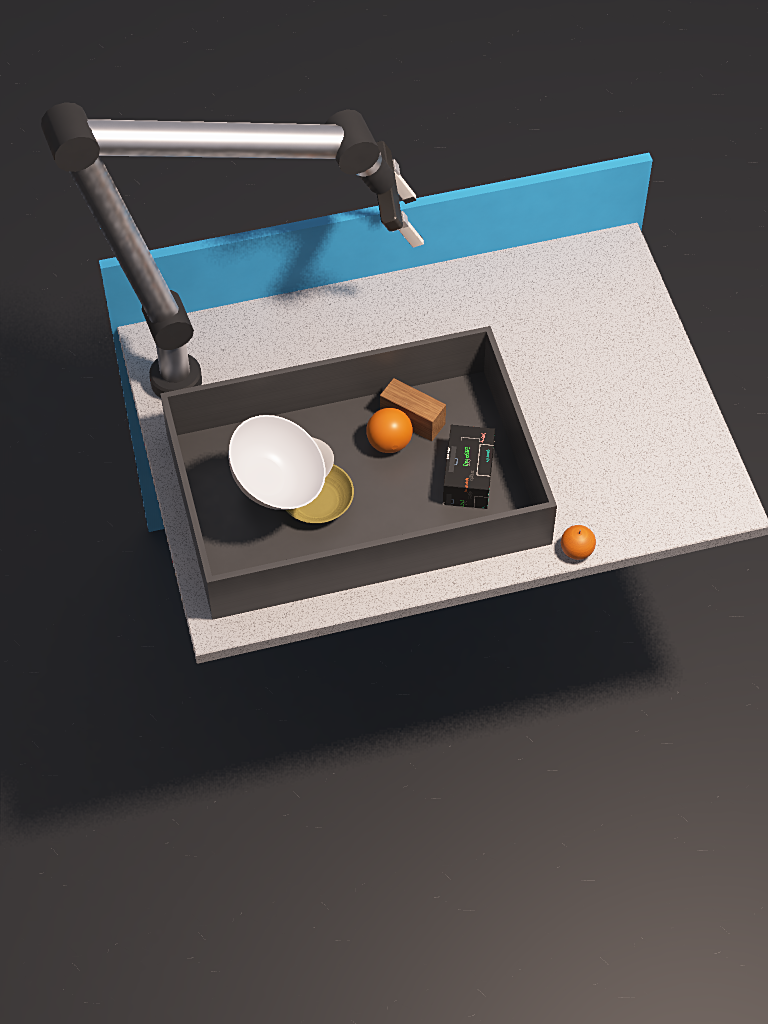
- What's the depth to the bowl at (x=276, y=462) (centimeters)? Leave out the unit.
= 343
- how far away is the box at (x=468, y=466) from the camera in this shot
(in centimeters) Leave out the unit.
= 346
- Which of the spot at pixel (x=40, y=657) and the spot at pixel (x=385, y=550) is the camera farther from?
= spot at pixel (x=40, y=657)
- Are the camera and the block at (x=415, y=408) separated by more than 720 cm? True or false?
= false
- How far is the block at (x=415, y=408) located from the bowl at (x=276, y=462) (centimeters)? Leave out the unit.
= 28
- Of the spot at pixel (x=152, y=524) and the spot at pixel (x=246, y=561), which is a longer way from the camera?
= spot at pixel (x=152, y=524)
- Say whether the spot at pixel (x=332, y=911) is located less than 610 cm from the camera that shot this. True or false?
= true
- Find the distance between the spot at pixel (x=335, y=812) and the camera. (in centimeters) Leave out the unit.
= 393
